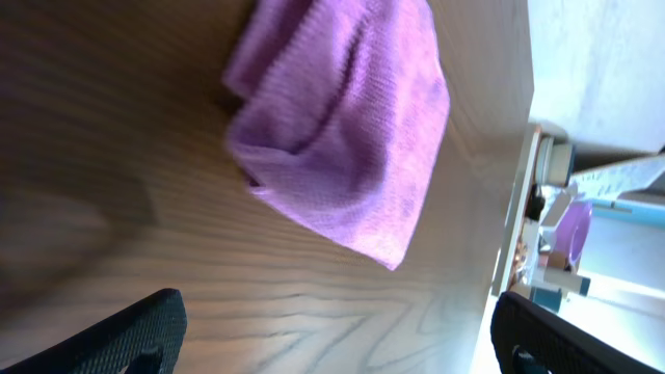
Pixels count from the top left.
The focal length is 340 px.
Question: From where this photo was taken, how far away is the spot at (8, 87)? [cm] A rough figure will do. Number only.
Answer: 8

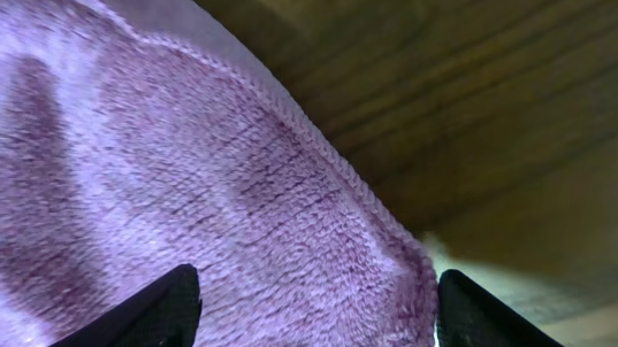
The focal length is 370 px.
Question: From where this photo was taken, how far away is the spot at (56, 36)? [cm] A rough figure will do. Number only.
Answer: 12

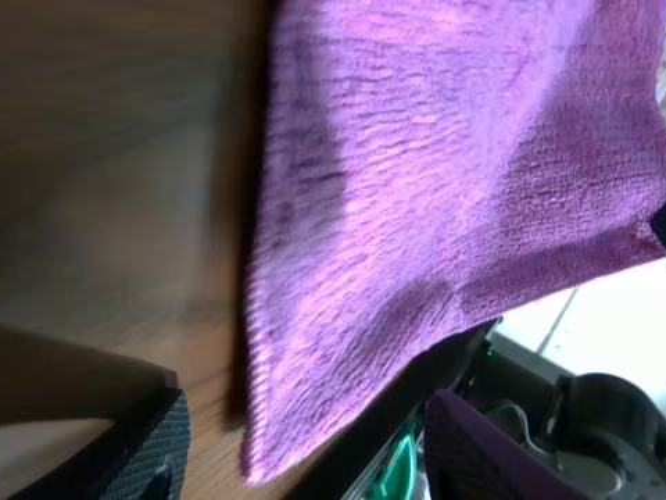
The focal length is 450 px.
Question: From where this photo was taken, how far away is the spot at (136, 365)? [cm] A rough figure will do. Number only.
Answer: 8

